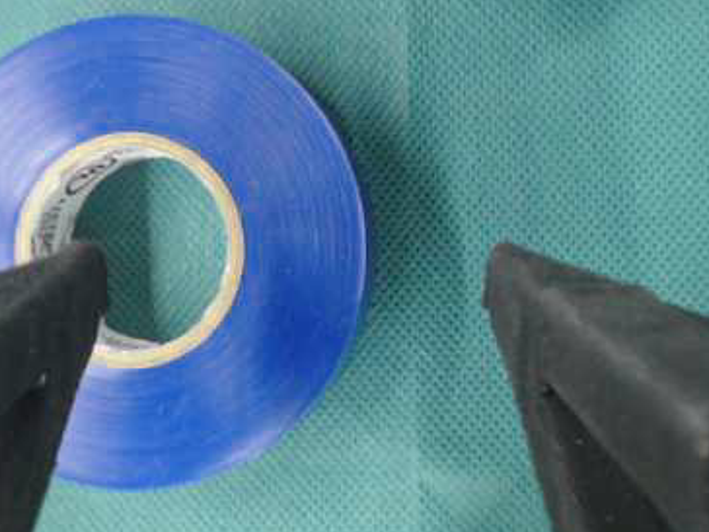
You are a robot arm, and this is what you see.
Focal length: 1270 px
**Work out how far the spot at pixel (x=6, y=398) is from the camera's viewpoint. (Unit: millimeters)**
124 millimeters.

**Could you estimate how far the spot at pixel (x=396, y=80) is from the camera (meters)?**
0.210 meters.

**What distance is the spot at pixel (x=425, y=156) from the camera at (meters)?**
0.210 meters.

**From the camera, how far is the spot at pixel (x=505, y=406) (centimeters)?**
20.8 centimeters.

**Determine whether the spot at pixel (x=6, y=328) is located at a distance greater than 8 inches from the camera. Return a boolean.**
False

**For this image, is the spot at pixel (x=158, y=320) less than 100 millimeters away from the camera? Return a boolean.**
False

